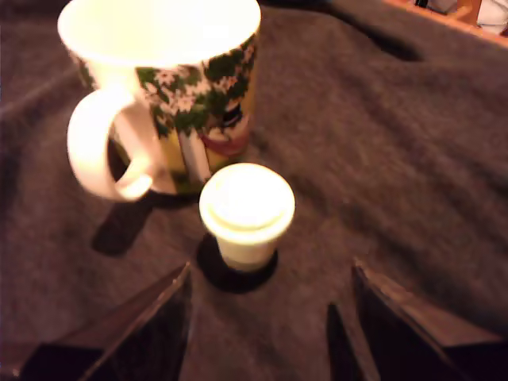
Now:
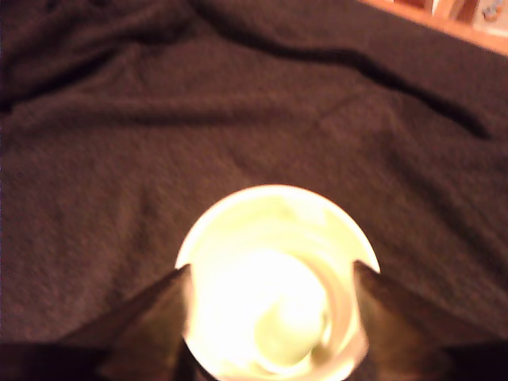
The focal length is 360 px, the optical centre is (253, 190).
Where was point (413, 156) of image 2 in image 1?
[352, 66]
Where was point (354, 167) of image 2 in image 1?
[296, 66]
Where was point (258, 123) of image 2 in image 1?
hidden
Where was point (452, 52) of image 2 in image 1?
[407, 15]
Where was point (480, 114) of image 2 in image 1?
[421, 49]
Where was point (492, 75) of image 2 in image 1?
[440, 31]
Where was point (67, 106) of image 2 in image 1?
out of view
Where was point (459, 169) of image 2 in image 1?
[392, 79]
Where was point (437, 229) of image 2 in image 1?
[359, 115]
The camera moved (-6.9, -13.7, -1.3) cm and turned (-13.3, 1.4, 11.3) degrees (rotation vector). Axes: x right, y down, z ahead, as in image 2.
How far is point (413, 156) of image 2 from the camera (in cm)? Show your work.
In image 1: (352, 66)
Lens distortion: small
Corrected for the turn = (352, 66) rotated by (13.3, -1.4, -11.3) degrees = (316, -55)
Disparity in y = -55 - 156 = -211 px
Pixels from centre = -55 - 190 = -245 px
Depth = (focal length * move down - pixels from centre * move ahead) / disparity = (360 * (-13.7) - (-245) * (-1.3)) / (-211) = (-4932 - 318.5) / (-211) = -5250.5 / (-211) = 24.9 cm
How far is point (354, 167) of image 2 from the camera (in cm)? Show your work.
In image 1: (296, 66)
Lens distortion: small
Corrected for the turn = (296, 66) rotated by (13.3, -1.4, -11.3) degrees = (255, -43)
Disparity in y = -43 - 167 = -210 px
Pixels from centre = -43 - 190 = -233 px
Depth = (focal length * move down - pixels from centre * move ahead) / disparity = (360 * (-13.7) - (-233) * (-1.3)) / (-210) = (-4932 - 302.9) / (-210) = -5234.9 / (-210) = 24.9 cm
